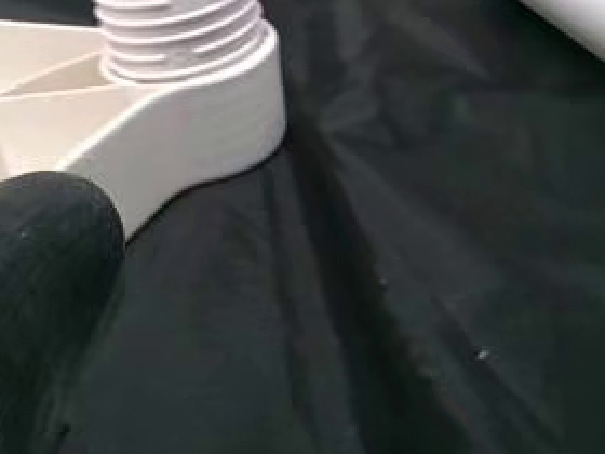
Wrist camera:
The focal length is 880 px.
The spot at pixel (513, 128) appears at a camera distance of 22.9 cm.
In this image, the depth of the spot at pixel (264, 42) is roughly 23.6 cm.
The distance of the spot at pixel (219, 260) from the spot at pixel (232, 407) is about 4.5 cm.
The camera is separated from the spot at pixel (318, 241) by 19.4 cm.
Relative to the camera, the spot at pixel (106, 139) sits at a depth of 20.6 cm.
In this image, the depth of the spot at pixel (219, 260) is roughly 19.5 cm.
